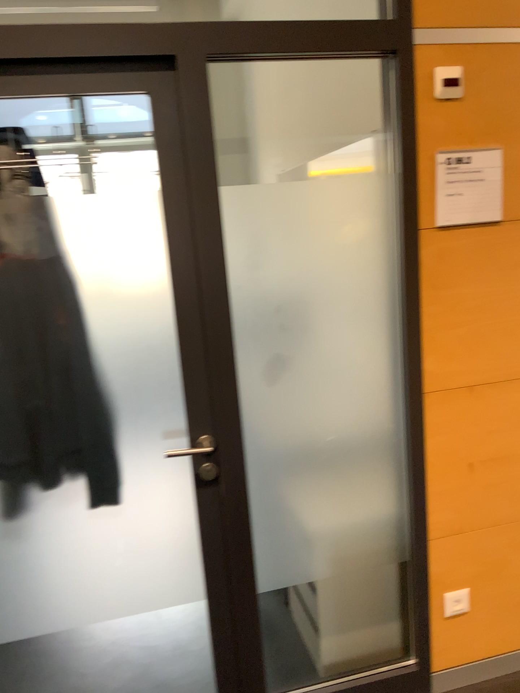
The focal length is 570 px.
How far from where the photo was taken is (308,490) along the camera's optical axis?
178 centimetres

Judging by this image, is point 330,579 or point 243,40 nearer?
point 243,40

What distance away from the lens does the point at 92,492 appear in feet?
5.41

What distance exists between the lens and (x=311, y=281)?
166cm

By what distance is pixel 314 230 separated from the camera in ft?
5.39

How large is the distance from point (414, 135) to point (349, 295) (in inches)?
19.3

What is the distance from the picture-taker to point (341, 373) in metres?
1.73

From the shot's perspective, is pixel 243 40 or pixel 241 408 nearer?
pixel 243 40

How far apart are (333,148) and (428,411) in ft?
6.67

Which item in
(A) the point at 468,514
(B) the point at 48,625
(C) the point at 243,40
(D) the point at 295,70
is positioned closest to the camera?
(C) the point at 243,40

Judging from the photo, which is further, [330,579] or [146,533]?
[330,579]

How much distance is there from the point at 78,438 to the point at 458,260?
1.23 m

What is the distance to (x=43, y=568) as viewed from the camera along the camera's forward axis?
1.63 meters

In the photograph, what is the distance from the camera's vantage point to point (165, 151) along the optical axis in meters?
1.49

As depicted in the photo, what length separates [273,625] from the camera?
234 cm

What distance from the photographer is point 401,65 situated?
159cm

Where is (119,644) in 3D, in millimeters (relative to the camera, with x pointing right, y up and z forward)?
(-572, -1251, 2354)

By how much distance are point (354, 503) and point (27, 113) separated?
147 centimetres

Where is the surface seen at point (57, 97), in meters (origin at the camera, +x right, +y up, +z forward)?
(-0.50, 0.60, 1.43)

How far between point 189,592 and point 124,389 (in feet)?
2.22

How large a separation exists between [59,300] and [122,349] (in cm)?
21

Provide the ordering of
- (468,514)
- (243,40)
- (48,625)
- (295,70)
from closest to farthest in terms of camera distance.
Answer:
(243,40) < (48,625) < (468,514) < (295,70)

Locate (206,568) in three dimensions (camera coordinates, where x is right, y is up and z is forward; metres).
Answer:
(-0.16, -0.69, 1.72)
